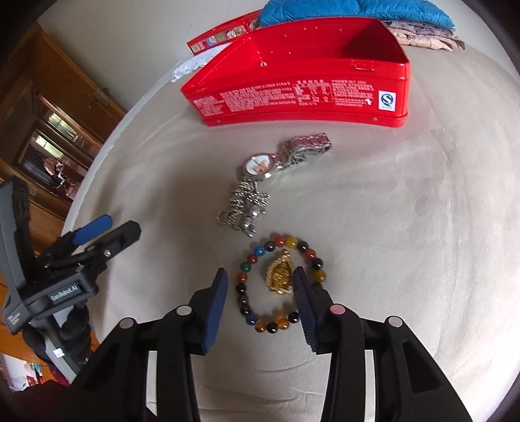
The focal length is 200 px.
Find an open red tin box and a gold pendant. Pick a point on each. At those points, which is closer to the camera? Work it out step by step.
Open red tin box: at (299, 94), depth ≈ 15.4 cm
Gold pendant: at (279, 276), depth ≈ 12.8 cm
Compare the depths: 12.8 < 15.4
Closer to the camera: gold pendant
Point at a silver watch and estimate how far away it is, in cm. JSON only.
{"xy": [260, 166], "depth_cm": 16.7}
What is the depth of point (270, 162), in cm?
16.6
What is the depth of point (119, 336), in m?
0.05
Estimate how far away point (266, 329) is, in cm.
11.7
